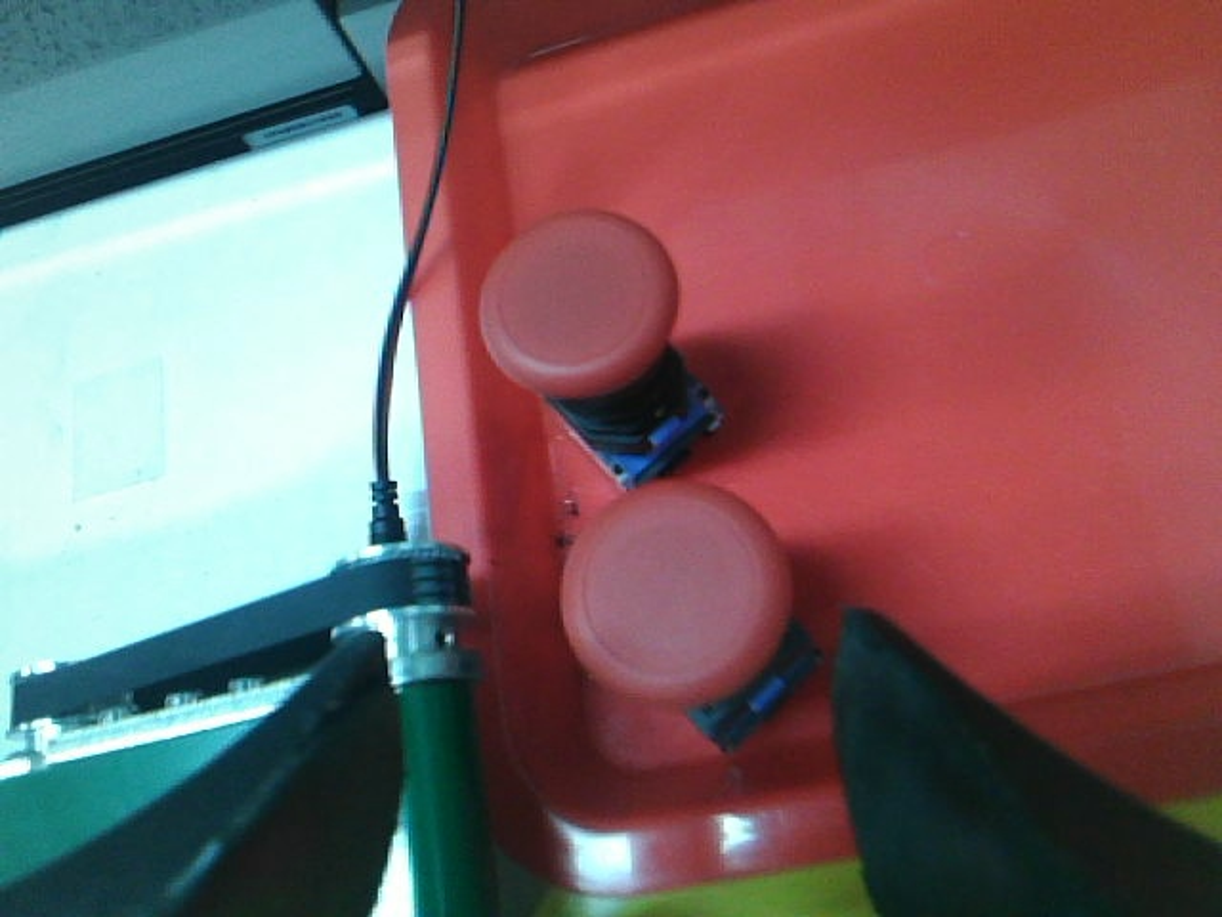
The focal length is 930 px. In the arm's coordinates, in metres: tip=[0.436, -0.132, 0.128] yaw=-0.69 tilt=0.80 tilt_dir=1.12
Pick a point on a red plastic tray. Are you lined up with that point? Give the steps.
Red plastic tray: at (936, 218)
Going straight down, the gripper lands at: (715, 747)
Error right in the image ≈ 0.064 m
Error up in the image ≈ 0.133 m
Image right, in the arm's axes = (cos(yaw), sin(yaw)) = (cos(-0.69), sin(-0.69)) = (0.771, -0.637)
Image up, in the arm's axes = (-sin(yaw), cos(yaw)) = (0.637, 0.771)
Move = error right * image right + error up * image up = 0.064 * (0.771, -0.637) + 0.133 * (0.637, 0.771) = (0.134, 0.062) m
Goal = tip + move = (0.436, -0.132) + (0.134, 0.062) = (0.570, -0.070) m
Distance to move = sqrt(0.134^2 + 0.062^2) = 0.148 m
Lined up (within 0.02 m)? 0.148 >= 0.02, so no
